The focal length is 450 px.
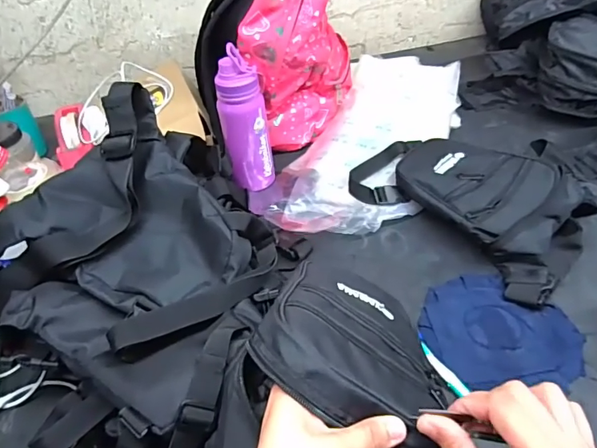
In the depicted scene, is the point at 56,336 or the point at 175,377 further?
the point at 56,336

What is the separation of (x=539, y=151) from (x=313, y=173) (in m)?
0.40

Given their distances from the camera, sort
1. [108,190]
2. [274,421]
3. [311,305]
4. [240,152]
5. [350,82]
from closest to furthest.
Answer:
1. [274,421]
2. [311,305]
3. [108,190]
4. [240,152]
5. [350,82]

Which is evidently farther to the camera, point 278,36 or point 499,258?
point 278,36

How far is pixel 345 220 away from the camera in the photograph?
735mm

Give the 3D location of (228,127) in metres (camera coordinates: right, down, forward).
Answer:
(-0.118, -0.161, 0.747)

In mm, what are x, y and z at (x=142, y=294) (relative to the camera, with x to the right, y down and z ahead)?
(-163, 73, 475)

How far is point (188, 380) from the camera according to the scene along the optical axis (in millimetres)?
403

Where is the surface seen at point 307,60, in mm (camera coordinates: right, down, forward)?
(14, -280, 760)

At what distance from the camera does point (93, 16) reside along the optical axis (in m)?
1.03

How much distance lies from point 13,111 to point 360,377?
0.89 meters

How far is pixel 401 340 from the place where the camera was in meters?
0.42

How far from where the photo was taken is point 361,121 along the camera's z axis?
84.6cm

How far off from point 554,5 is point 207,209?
0.85 m

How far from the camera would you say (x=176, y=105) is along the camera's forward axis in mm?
838

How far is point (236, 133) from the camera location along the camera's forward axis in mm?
755

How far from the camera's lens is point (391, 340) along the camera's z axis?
40.1 cm

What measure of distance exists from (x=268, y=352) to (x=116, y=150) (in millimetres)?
326

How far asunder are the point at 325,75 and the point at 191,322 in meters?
0.55

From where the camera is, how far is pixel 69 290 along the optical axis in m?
0.50

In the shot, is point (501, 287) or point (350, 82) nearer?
point (501, 287)

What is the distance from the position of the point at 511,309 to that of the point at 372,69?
60.2 centimetres

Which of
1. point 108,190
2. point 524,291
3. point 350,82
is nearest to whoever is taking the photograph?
point 108,190
